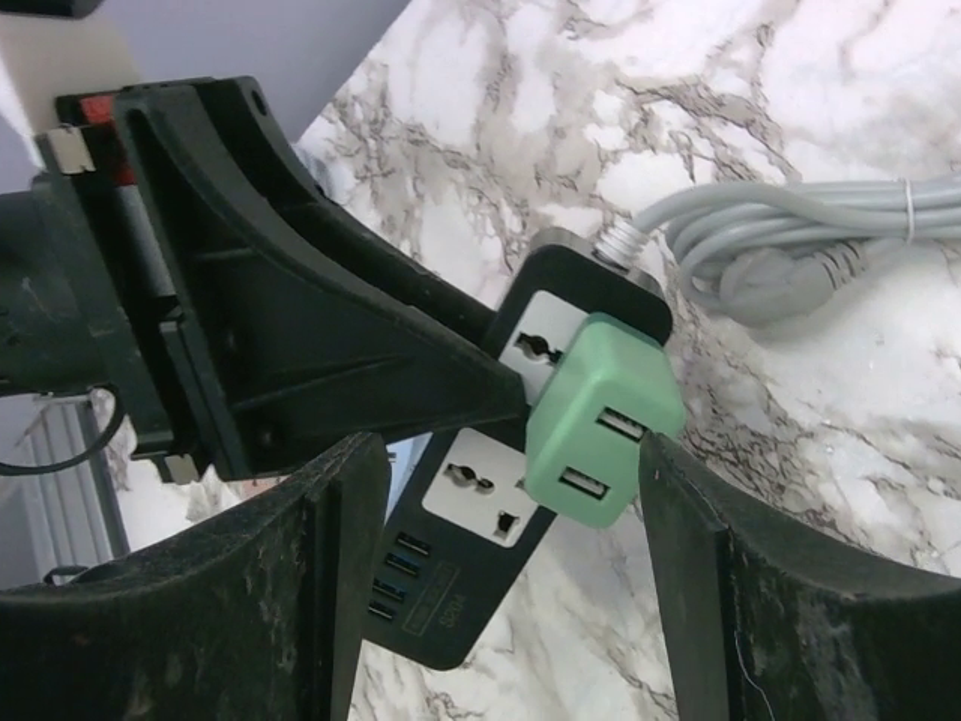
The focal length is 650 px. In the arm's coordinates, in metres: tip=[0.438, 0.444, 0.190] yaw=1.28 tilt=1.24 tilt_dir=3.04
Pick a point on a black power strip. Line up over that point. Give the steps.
Black power strip: pixel (448, 571)
Spot straight below the gripper: (531, 453)
Gap right in the picture: about -0.060 m
Gap up in the picture: about -0.025 m
Picture right, in the arm's axes = (cos(yaw), sin(yaw)) = (cos(1.28), sin(1.28)) = (0.287, 0.958)
Picture up, in the arm's axes = (-sin(yaw), cos(yaw)) = (-0.958, 0.287)
Move = gap right * picture right + gap up * picture up = -0.060 * (0.287, 0.958) + (-0.025) * (-0.958, 0.287) = (0.007, -0.065) m
Target = tip + move = (0.438, 0.444) + (0.007, -0.065) = (0.445, 0.379) m
Distance to move = sqrt(0.007^2 + (-0.065)^2) = 0.065 m
Lined up before moving (within 0.02 m)? 0.065 >= 0.02, so no
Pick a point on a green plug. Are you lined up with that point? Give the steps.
Green plug: pixel (611, 401)
Spot straight below the gripper: (531, 453)
Gap right in the picture: about 0.023 m
Gap up in the picture: about 0.010 m
Picture right, in the arm's axes = (cos(yaw), sin(yaw)) = (cos(1.28), sin(1.28)) = (0.287, 0.958)
Picture up, in the arm's axes = (-sin(yaw), cos(yaw)) = (-0.958, 0.287)
Move = gap right * picture right + gap up * picture up = 0.023 * (0.287, 0.958) + 0.010 * (-0.958, 0.287) = (-0.003, 0.025) m
Target = tip + move = (0.438, 0.444) + (-0.003, 0.025) = (0.435, 0.469) m
Distance to move = sqrt((-0.003)^2 + 0.025^2) = 0.025 m
Lined up (within 0.02 m)? 0.025 >= 0.02, so no
